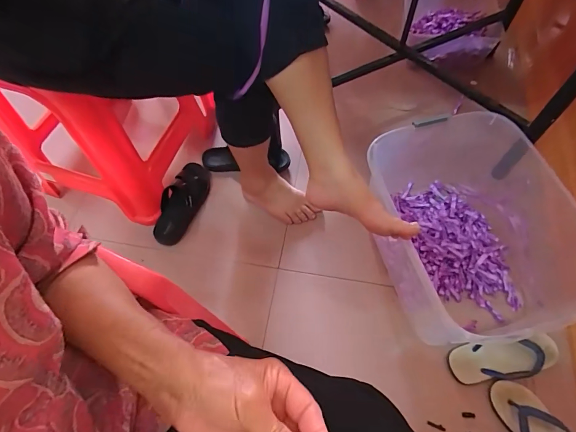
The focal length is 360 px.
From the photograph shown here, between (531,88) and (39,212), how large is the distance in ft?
4.468

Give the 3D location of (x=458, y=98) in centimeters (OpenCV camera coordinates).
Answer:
(52.1, -35.9, 108.5)

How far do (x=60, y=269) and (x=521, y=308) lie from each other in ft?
3.009

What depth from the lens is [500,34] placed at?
1083 millimetres

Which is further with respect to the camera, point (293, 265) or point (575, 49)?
point (575, 49)

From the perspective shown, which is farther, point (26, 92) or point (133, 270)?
point (26, 92)

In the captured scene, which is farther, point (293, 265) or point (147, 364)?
point (293, 265)

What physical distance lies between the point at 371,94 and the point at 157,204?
697 mm

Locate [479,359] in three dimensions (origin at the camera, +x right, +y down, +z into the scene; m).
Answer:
(0.421, 0.314, 0.782)

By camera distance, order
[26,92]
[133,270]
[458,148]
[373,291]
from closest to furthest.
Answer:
1. [133,270]
2. [26,92]
3. [373,291]
4. [458,148]

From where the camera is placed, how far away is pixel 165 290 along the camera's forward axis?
438mm

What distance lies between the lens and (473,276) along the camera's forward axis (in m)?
0.851

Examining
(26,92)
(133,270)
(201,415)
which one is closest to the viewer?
(201,415)

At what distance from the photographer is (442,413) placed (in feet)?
2.515

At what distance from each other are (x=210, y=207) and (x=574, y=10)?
1.159m

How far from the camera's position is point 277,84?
588mm

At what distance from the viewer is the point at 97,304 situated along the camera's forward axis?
1.061 ft

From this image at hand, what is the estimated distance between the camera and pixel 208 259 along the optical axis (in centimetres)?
93.7

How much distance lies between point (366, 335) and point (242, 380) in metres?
0.659

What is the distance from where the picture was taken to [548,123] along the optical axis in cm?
80.2

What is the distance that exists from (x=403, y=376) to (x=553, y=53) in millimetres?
1091

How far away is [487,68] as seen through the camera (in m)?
1.163

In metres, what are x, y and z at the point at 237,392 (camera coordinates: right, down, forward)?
(-0.037, 0.131, 0.264)
